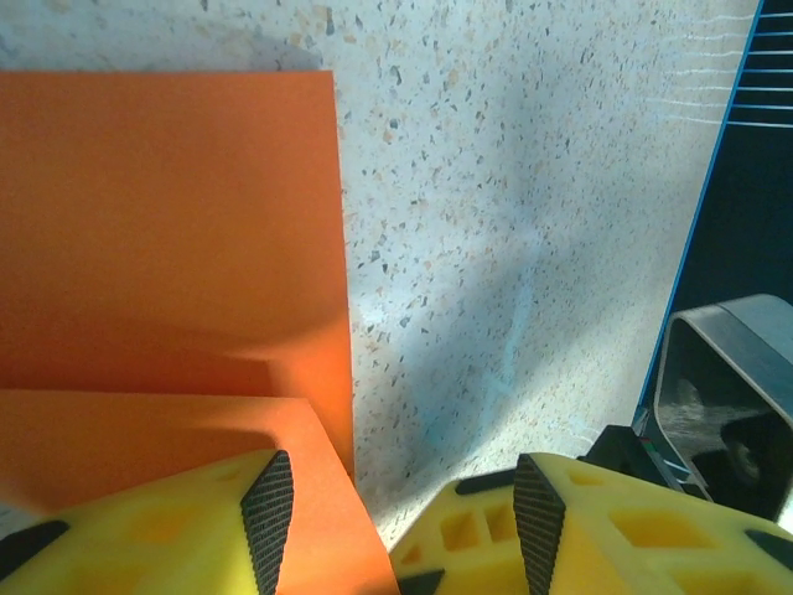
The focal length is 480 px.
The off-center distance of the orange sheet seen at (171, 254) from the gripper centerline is 0.037 meters left.
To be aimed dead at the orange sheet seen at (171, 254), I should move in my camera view up.
